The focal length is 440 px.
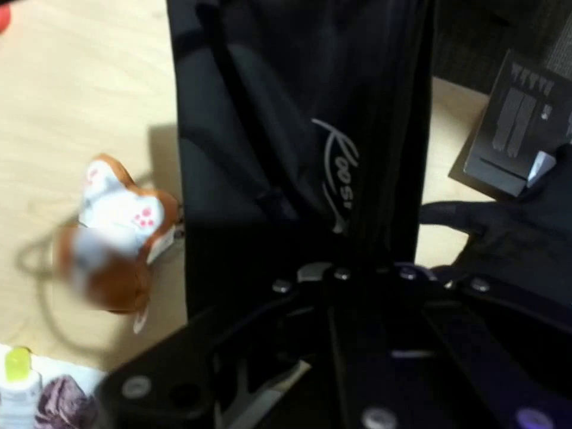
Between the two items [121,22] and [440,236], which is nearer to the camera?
[121,22]

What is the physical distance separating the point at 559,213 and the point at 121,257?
0.39 m

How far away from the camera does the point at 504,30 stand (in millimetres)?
1131

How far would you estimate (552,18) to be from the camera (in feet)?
3.70

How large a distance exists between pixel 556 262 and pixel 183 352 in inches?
15.69

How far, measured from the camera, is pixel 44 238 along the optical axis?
421 millimetres

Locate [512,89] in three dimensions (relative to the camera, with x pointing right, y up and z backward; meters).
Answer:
(0.214, 0.119, -0.420)

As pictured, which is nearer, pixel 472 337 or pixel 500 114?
pixel 472 337

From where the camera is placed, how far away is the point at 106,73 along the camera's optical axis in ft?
1.27

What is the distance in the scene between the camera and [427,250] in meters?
0.45

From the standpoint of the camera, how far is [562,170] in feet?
1.30

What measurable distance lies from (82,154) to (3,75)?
0.308ft

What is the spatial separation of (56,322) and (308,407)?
0.44m

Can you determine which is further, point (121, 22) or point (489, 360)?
point (121, 22)

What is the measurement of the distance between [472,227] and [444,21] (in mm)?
883

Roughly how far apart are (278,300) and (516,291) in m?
0.06

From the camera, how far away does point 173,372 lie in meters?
0.09

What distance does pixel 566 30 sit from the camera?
1139 millimetres

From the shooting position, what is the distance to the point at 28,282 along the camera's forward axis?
0.43 metres

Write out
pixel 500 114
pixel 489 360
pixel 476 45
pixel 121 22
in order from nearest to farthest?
pixel 489 360, pixel 121 22, pixel 500 114, pixel 476 45

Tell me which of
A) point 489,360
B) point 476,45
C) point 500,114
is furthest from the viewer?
point 476,45

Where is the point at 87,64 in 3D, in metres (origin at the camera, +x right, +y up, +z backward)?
(-0.177, 0.134, -0.386)

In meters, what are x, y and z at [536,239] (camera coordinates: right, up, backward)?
(0.225, -0.022, -0.401)
